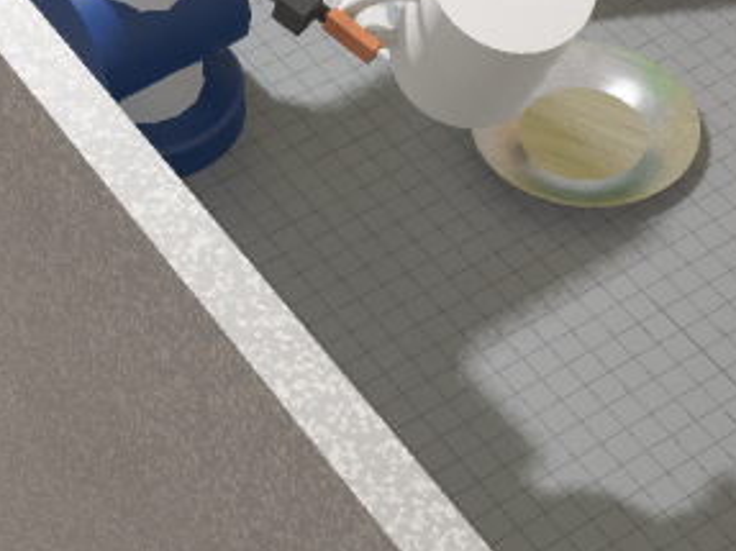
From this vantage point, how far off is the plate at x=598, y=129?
4.8 feet

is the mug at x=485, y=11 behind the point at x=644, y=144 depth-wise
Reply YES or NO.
NO

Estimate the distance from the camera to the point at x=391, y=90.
4.9 feet

